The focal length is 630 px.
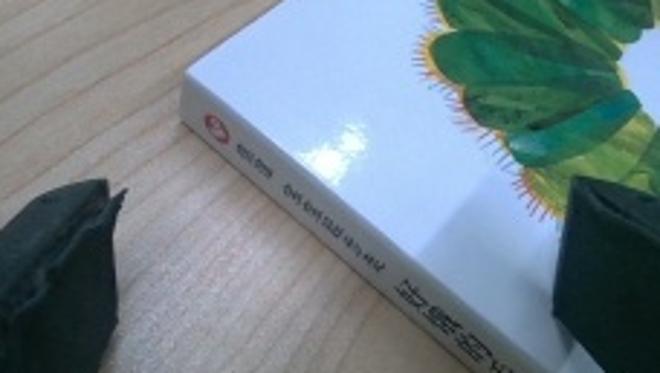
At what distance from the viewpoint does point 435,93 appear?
12.5 centimetres

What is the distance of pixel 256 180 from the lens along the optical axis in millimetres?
120

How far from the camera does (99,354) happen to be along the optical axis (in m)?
0.093

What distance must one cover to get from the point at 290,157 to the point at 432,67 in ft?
0.126

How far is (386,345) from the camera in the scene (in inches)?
4.47

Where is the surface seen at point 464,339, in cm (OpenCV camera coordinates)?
(2.3, 2.6, 11.1)

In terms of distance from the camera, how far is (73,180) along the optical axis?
11.2 cm

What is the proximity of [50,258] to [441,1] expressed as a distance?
102mm

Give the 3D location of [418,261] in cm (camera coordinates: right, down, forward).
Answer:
(1.4, 1.2, 10.6)

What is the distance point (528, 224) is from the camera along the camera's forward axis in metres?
0.115

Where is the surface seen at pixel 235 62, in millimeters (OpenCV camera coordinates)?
(-18, -23, 117)

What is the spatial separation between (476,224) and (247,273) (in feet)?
0.136

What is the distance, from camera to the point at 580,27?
0.147 meters

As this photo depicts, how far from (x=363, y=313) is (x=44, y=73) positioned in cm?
7.9

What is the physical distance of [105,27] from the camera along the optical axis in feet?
0.431

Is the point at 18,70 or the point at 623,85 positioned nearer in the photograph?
the point at 18,70

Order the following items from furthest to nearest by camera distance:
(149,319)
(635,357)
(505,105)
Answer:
1. (505,105)
2. (149,319)
3. (635,357)

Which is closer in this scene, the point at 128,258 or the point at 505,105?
the point at 128,258

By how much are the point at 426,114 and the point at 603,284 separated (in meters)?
0.049

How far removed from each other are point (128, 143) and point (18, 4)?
0.043 metres

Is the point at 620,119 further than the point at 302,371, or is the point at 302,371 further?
the point at 620,119

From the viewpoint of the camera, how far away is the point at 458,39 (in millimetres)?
135

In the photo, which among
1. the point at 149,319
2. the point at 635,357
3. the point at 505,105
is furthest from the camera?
the point at 505,105
